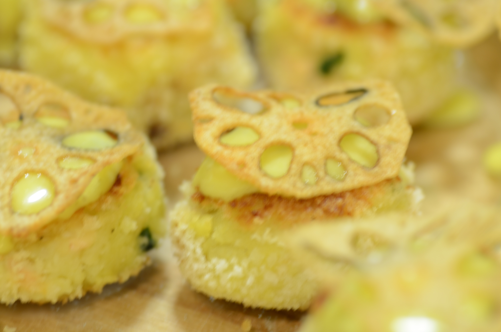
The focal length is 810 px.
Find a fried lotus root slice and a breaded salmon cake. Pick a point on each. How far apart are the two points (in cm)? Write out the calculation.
Fried lotus root slice: at (304, 136), depth ≈ 16.6 cm
Breaded salmon cake: at (284, 183), depth ≈ 15.8 cm
Gap in the image plane ≈ 1.1 cm
Depth gap = 16.6 − 15.8 = 0.8 cm
Total distance = √(gap in the image plane² + depth gap²) = √(1.1² + 0.8²) = 1.4 cm
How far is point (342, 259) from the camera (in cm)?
13.1
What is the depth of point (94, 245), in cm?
16.8
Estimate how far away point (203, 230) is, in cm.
16.7
